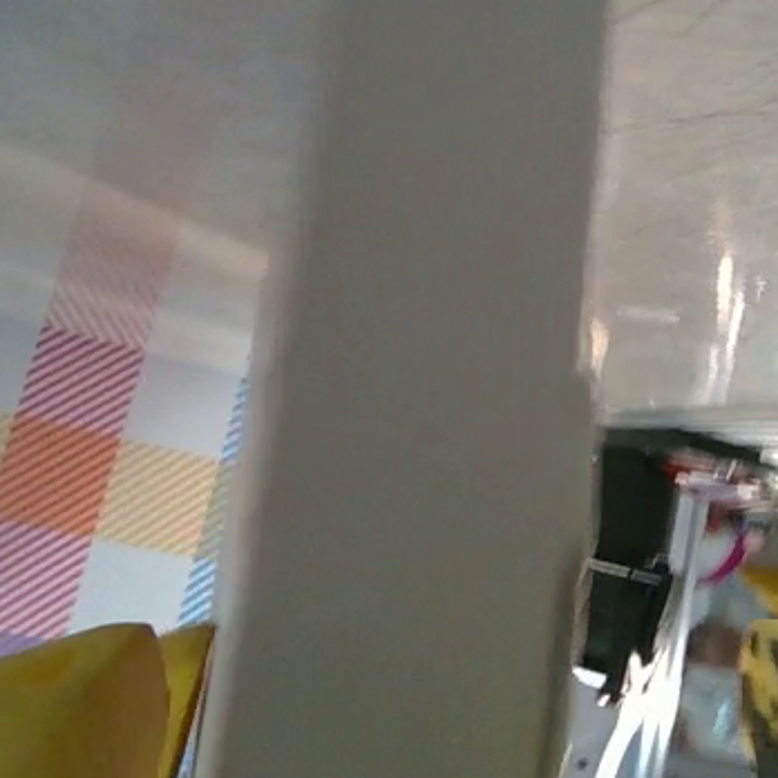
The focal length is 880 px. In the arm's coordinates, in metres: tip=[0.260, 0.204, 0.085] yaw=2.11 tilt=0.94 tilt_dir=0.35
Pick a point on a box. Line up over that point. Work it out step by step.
Box: at (425, 468)
Going straight down, the gripper lands at: (602, 12)
Error right in the picture ~ -0.006 m
Error up in the picture ~ 0.019 m (measured in the arm's xy plane; from this camera angle, the point appears below the landing spot)
Picture right, in the arm's axes = (cos(yaw), sin(yaw)) = (cos(2.11), sin(2.11)) = (-0.513, 0.858)
Picture up, in the arm's axes = (-sin(yaw), cos(yaw)) = (-0.858, -0.513)
Move = error right * picture right + error up * picture up = -0.006 * (-0.513, 0.858) + 0.019 * (-0.858, -0.513) = (-0.013, -0.015) m
Goal = tip + move = (0.260, 0.204) + (-0.013, -0.015) = (0.247, 0.189) m
Length of the move = sqrt((-0.013)**2 + (-0.015)**2) = 0.01985 m
Lined up before the move (within 0.02 m)? 0.01985 < 0.02, so yes
